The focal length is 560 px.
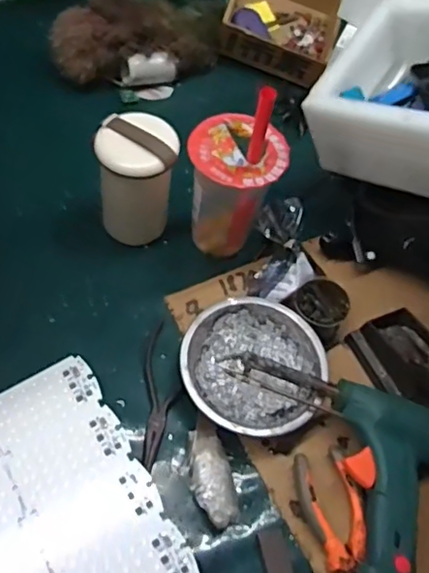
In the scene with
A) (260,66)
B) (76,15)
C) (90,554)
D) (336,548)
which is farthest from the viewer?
(260,66)

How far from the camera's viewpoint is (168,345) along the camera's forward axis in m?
0.545

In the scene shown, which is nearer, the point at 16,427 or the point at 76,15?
the point at 16,427

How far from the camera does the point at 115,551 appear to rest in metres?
0.407

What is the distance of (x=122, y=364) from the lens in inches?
20.83

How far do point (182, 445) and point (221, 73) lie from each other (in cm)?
51.1

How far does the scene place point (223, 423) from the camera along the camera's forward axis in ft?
1.549

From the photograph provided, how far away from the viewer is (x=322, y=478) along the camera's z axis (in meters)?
0.497

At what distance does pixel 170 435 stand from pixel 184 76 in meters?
0.476

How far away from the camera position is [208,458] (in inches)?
18.57

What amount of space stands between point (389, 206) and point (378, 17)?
18.2 cm

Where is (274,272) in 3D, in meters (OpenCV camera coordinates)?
(0.060, -0.014, 0.570)

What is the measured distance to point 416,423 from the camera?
1.565 ft

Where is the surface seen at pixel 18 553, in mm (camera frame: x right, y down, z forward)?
(-140, 190, 401)

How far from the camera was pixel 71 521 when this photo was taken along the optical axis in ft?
1.360

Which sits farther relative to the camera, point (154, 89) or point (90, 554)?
point (154, 89)

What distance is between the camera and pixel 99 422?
0.452 m

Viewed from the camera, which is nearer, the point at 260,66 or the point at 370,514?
the point at 370,514

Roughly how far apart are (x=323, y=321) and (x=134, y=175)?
225 millimetres

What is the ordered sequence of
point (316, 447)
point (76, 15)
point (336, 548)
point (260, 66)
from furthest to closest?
point (260, 66) > point (76, 15) > point (316, 447) > point (336, 548)

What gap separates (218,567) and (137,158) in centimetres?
35.0

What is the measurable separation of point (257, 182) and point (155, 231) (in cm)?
15.0

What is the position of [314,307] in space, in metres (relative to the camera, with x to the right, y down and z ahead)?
(0.095, 0.020, 0.550)
